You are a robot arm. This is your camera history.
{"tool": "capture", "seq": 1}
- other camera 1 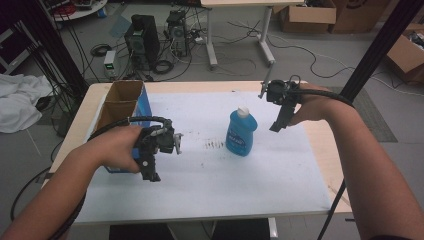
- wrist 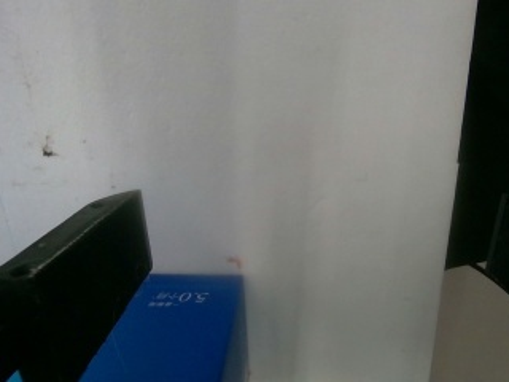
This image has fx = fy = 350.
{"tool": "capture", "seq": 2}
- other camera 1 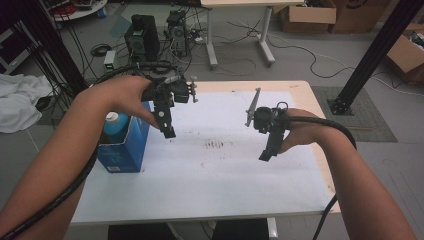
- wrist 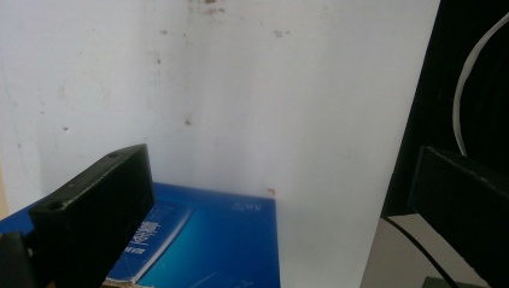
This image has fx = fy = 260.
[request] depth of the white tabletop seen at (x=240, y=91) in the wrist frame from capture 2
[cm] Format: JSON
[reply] {"estimate_cm": 30.4}
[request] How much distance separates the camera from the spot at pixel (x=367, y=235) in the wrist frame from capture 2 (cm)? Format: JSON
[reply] {"estimate_cm": 35.2}
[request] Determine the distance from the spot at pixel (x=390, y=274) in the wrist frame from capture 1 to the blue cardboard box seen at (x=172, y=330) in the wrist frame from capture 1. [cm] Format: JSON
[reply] {"estimate_cm": 14.7}
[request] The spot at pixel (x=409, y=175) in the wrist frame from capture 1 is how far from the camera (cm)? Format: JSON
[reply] {"estimate_cm": 21.3}
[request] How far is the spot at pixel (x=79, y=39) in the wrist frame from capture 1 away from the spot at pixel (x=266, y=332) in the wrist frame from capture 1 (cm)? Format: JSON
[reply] {"estimate_cm": 22.6}
